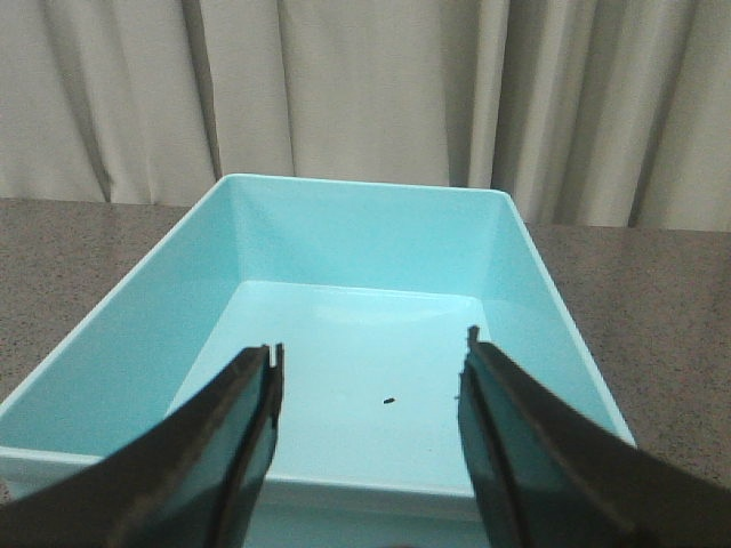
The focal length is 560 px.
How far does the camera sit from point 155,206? 66.4 cm.
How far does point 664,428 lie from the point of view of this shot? 36.4 cm.
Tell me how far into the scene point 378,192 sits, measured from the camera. 46.2 cm.
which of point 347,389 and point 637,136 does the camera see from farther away Point 637,136.
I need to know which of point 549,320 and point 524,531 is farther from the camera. Point 549,320.
